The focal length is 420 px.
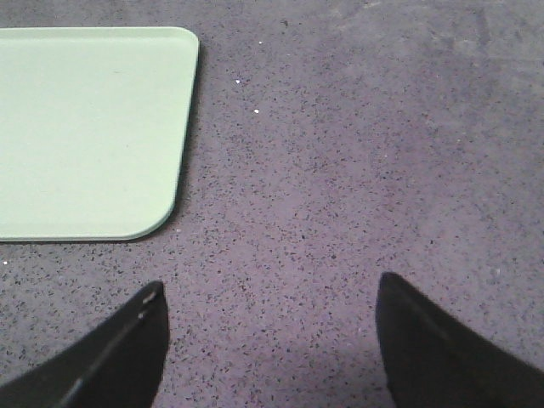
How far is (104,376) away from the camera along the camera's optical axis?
7.4cm

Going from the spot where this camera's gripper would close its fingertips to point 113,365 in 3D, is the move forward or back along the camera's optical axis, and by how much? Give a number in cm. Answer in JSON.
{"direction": "back", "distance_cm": 3.9}

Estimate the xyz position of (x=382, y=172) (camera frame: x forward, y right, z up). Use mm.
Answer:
(350, 95, 18)

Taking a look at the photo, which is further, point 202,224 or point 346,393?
point 202,224

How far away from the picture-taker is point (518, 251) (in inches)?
12.02

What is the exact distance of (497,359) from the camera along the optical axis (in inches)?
2.87

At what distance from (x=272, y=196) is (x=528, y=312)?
194 mm

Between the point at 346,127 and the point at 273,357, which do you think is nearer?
the point at 273,357

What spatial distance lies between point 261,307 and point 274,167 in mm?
124

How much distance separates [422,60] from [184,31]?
0.830ft

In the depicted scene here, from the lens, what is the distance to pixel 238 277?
29.5 cm

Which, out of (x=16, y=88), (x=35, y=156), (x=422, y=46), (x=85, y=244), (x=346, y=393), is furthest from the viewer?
(x=422, y=46)

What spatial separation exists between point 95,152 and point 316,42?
260 mm

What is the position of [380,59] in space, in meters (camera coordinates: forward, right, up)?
(0.443, 0.117, 0.142)

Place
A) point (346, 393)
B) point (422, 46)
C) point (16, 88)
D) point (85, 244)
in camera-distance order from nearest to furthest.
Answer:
point (346, 393) → point (85, 244) → point (16, 88) → point (422, 46)

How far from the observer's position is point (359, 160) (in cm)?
35.9

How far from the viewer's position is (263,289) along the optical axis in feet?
0.949

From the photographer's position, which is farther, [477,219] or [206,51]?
[206,51]

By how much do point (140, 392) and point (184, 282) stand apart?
0.673 ft

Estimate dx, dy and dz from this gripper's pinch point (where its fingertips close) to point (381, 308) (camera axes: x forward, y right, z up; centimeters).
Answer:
(-0.6, 2.6, 0.2)

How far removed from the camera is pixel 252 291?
0.288 m

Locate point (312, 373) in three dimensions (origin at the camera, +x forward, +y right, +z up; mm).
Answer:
(257, 26, -109)

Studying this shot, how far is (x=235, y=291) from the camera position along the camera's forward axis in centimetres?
28.9

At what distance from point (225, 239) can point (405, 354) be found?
22.7cm

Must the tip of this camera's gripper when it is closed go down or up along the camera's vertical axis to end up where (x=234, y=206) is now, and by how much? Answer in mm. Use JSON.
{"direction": "up", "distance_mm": 22}

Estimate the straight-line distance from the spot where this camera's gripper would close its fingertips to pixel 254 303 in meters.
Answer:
0.173

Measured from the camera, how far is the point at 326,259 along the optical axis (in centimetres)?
30.2
